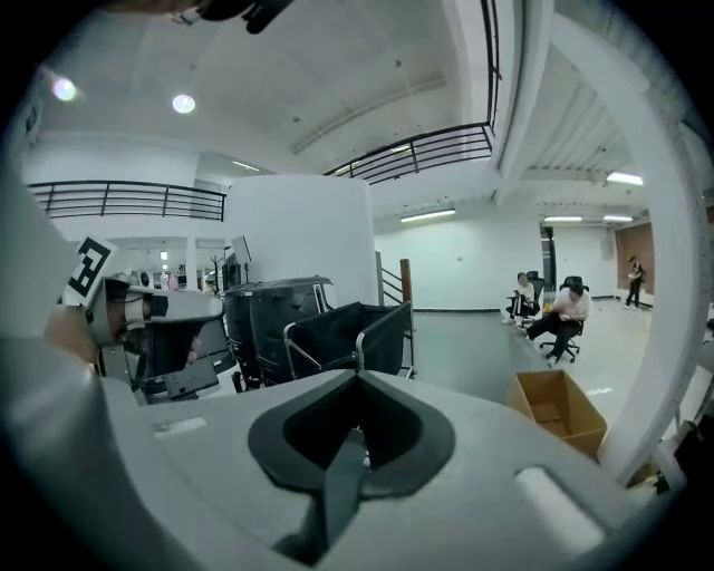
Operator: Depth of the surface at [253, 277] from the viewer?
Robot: about 7.8 ft
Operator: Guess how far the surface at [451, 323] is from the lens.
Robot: about 9.6 ft
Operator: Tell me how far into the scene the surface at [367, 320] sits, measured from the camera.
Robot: about 5.0 ft
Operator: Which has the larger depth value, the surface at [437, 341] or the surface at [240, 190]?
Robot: the surface at [240, 190]
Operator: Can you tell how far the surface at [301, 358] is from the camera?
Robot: about 2.9 ft
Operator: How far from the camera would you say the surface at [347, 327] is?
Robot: about 4.6 ft
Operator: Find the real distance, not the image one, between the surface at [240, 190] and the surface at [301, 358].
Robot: about 11.6 ft
